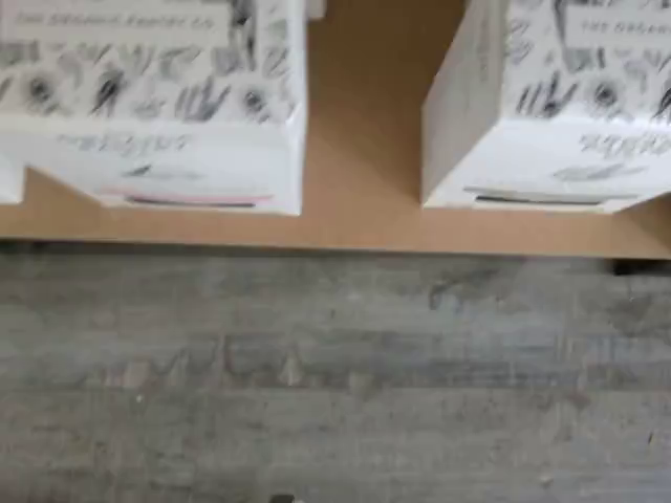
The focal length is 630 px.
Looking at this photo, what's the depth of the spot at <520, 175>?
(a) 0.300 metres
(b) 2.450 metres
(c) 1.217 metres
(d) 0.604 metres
(a)
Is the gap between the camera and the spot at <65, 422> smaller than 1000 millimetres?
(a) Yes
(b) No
(a)
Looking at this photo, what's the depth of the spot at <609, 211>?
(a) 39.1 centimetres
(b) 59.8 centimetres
(a)
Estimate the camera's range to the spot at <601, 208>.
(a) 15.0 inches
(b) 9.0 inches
(a)
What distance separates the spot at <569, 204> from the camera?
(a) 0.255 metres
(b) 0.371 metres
(b)
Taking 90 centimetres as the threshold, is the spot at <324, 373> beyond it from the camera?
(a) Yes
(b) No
(b)
